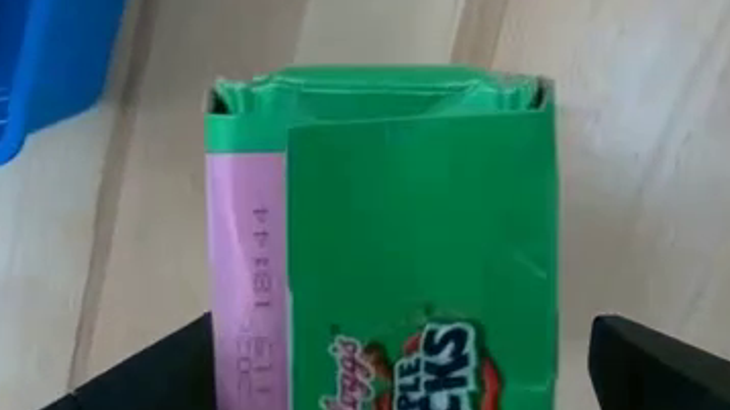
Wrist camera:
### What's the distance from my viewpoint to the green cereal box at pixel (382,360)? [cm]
7 centimetres

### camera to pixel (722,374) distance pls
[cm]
8 centimetres

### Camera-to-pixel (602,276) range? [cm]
19 centimetres

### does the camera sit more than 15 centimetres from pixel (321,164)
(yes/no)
no

